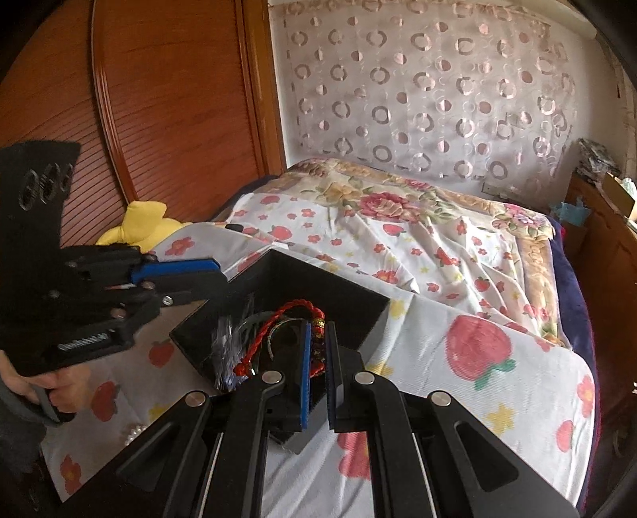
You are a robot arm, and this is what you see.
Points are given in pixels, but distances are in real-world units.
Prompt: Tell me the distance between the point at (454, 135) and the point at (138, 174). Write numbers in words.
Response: one hundred eighty-six centimetres

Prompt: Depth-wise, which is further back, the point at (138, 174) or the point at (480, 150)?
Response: the point at (480, 150)

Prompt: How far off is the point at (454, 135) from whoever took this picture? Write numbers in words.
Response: one hundred thirty-six centimetres

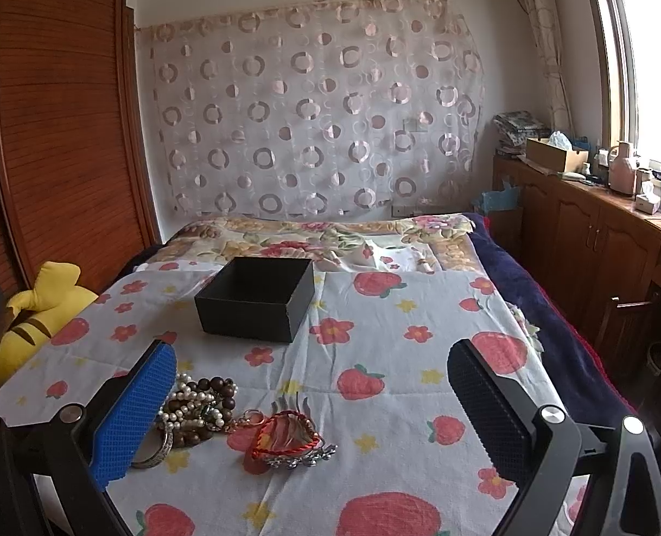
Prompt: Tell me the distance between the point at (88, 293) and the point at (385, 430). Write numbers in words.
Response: eighty-two centimetres

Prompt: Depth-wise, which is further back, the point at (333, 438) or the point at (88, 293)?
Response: the point at (88, 293)

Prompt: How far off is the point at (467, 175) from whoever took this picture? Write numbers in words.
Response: two hundred eleven centimetres

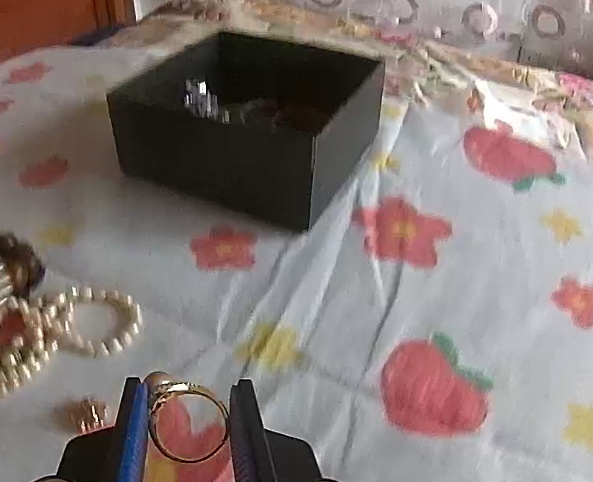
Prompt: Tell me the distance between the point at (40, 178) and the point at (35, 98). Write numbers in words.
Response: fourteen centimetres

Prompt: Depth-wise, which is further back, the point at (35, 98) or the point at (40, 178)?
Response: the point at (35, 98)

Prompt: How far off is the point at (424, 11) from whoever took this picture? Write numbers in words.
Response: one hundred eighty-eight centimetres

